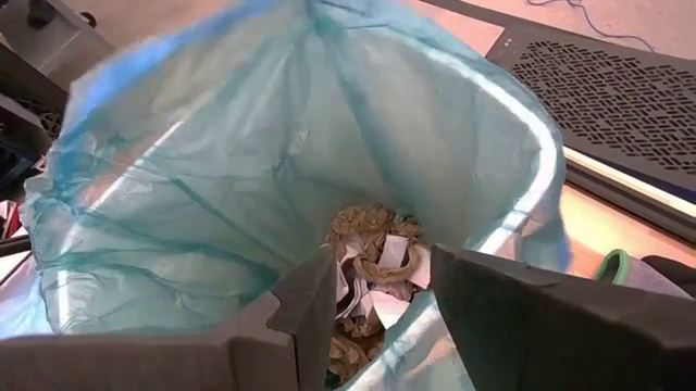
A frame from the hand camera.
> If I'm looking through this camera, how far away is the spot at (631, 60)? Give it in m. No need to be exact. Leave out the unit.
0.64
> How far off is the spot at (504, 375) from whoever took this picture? Give it in m. No need to be exact. Leave out the unit.
0.06
> Check which of the spot at (509, 303) and the spot at (629, 217) is farther from the camera.
spot at (629, 217)
> Say whether the spot at (579, 61) is located less than 0.3 m from the camera that shot this. Answer yes or no.
no
